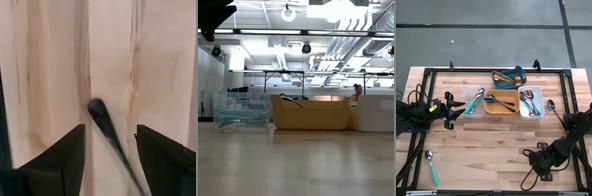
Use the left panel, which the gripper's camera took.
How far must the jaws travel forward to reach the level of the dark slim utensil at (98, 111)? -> Around 60 mm
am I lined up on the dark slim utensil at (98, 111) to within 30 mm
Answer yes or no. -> Yes
